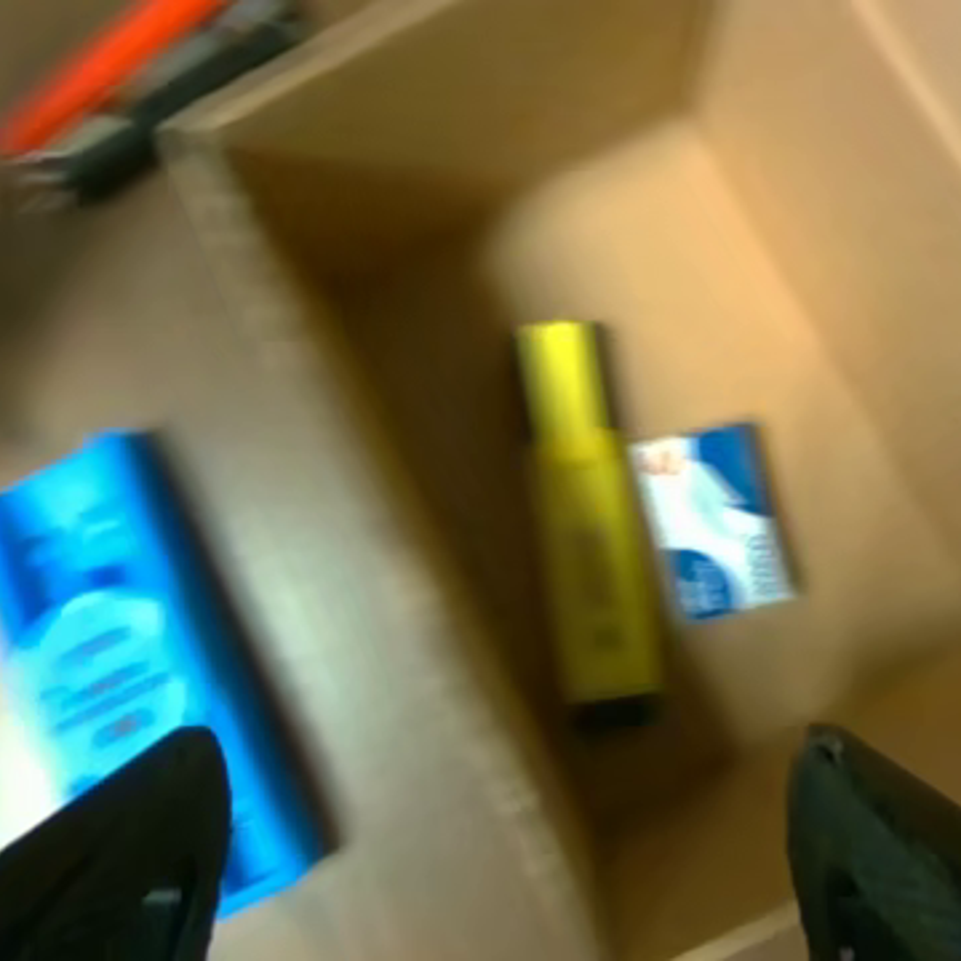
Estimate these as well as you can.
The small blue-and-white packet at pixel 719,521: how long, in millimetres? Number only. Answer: 50
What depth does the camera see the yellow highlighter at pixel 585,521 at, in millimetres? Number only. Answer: 242
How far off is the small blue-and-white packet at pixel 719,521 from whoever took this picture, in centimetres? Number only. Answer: 23.8
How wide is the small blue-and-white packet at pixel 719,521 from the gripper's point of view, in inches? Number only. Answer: 1.3
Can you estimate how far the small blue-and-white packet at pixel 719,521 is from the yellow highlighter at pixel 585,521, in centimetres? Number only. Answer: 3.7
